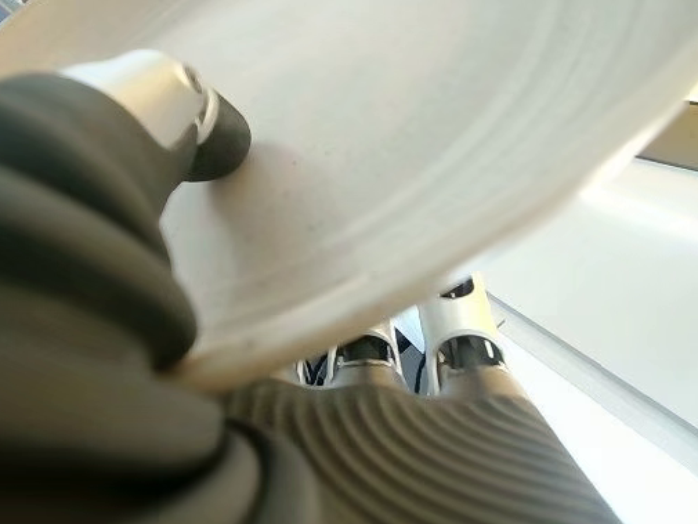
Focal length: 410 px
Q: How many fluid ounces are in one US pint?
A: 16 fluid ounces
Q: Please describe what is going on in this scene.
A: A robot hand with dark ribbed parts and silvery fingers seems to be holding a pale, curved object that looks like a plate or shallow bowl. The object fills much of the upper part of the view, with a dark fingertip against its surface. A bright white surface is visible off to the right.
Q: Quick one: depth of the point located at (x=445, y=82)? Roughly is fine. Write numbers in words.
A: one hundred thirteen millimetres
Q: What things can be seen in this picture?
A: A pale, round-edged dish-like object, dark ribbed robot hand parts with metallic fingers, and a white surface are in view.
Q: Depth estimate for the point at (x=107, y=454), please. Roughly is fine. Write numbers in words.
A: forty-three millimetres
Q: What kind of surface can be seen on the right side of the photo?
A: There is a smooth, bright white surface on the right.
